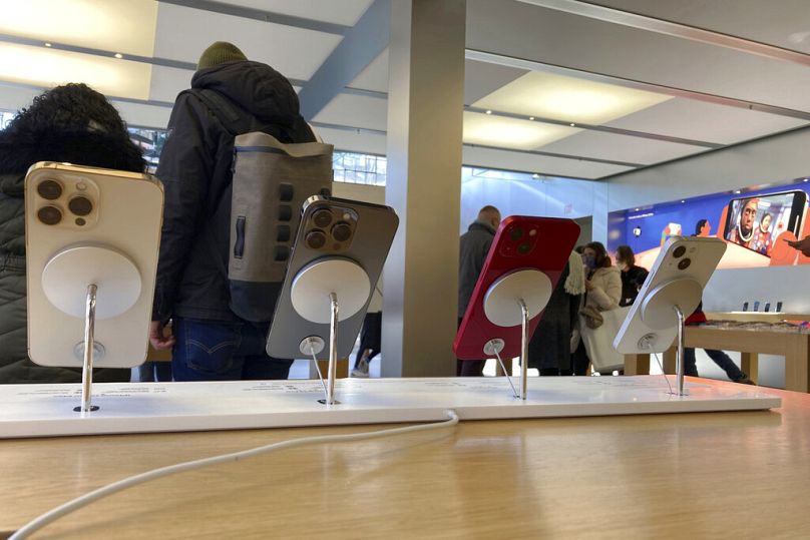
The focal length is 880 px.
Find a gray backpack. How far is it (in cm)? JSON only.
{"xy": [266, 208], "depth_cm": 244.8}
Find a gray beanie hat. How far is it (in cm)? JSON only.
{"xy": [220, 55], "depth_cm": 303.1}
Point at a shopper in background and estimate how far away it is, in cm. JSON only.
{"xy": [210, 218], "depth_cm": 271.4}
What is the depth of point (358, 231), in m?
2.030
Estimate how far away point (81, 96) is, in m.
2.522
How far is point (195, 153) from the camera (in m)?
2.641
